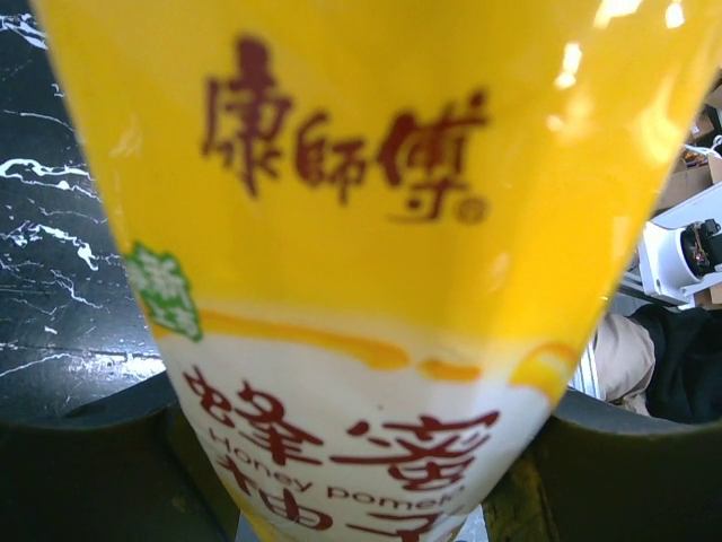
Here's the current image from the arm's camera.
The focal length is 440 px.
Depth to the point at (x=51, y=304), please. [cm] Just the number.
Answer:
31.9
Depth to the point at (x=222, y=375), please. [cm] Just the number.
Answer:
6.1
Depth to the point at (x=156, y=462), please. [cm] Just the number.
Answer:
6.8
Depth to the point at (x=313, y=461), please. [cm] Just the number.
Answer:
6.4
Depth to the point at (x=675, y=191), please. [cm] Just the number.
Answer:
286.2
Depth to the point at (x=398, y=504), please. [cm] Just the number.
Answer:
6.8
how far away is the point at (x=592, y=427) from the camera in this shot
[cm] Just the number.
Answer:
6.6
